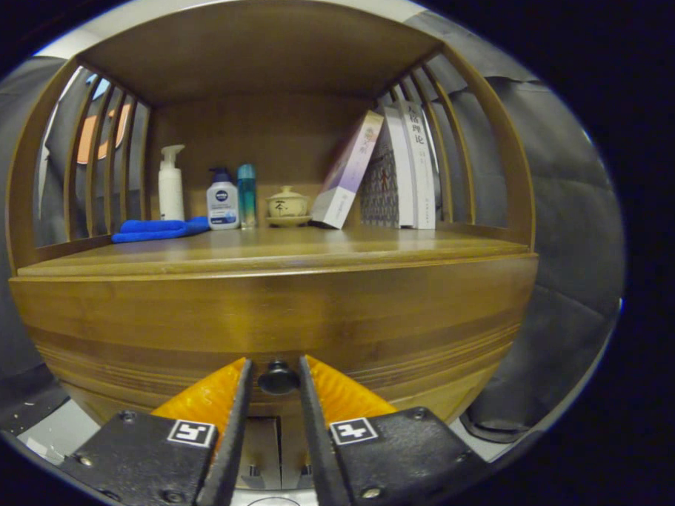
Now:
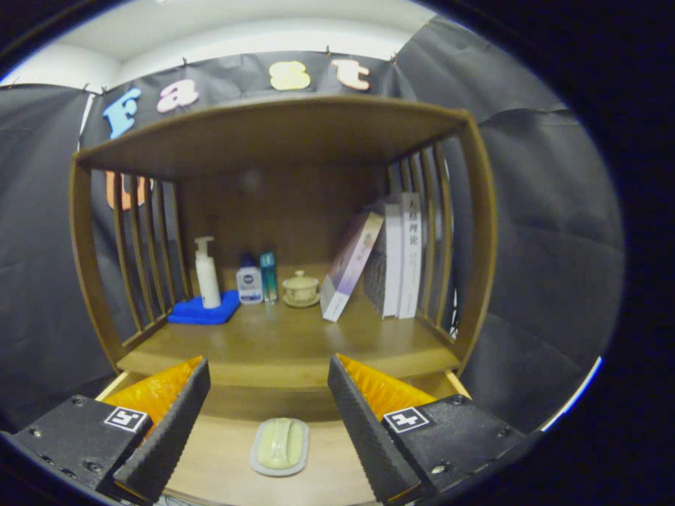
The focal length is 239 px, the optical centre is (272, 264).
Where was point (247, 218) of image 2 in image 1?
[225, 137]
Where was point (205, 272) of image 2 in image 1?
[169, 183]
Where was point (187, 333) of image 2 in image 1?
[135, 248]
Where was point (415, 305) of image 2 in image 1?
[434, 213]
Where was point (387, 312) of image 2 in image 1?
[402, 220]
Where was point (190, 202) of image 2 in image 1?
[164, 125]
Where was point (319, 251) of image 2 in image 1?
[307, 171]
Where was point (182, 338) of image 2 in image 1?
[124, 250]
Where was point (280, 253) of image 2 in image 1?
[261, 172]
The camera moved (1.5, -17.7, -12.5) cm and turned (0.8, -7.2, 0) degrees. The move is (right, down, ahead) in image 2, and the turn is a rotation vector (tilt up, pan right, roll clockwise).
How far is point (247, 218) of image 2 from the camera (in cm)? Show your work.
In image 1: (225, 137)
Lens distortion: too large to triangulate
Depth by eye ≈ 56.9 cm
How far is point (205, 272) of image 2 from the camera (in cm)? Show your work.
In image 1: (169, 183)
Lens distortion: too large to triangulate
Depth by eye ≈ 52.5 cm
